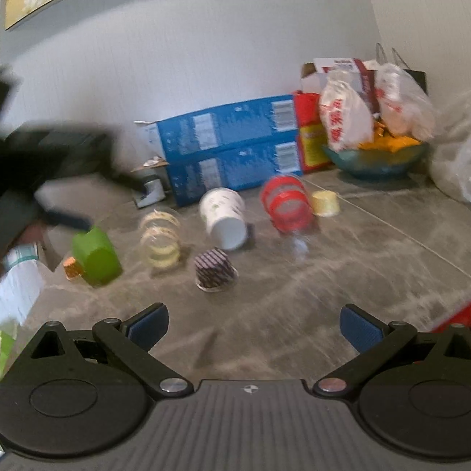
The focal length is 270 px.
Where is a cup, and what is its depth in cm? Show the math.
Pixel: (222, 207)
Opposite edges: (204, 221), (243, 217)
Apparent size = sqrt((243 - 204)**2 + (221 - 217)**2) = 39 px
True size ~ 5.5 cm
Distance = focal length * true size / apparent size = 270 * 5.5 / 39 = 38.1 cm
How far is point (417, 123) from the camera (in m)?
0.42
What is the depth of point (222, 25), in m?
0.65
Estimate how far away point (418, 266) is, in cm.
25.5
